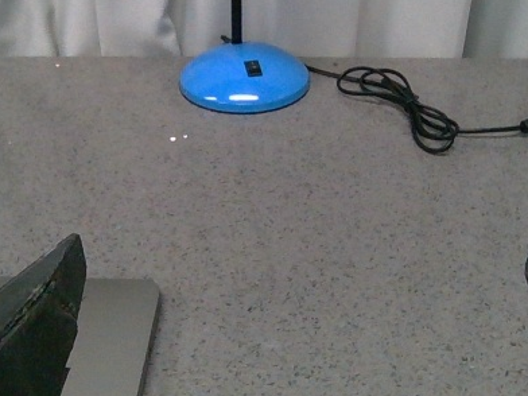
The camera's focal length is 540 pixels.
to get to the laptop at x=109, y=337, which way does the gripper go and how far on each axis
Give it in centimeters. Reply in plain English.
Answer: 8.8 cm to the left, 18.5 cm down and 12.6 cm forward, relative to the hand.
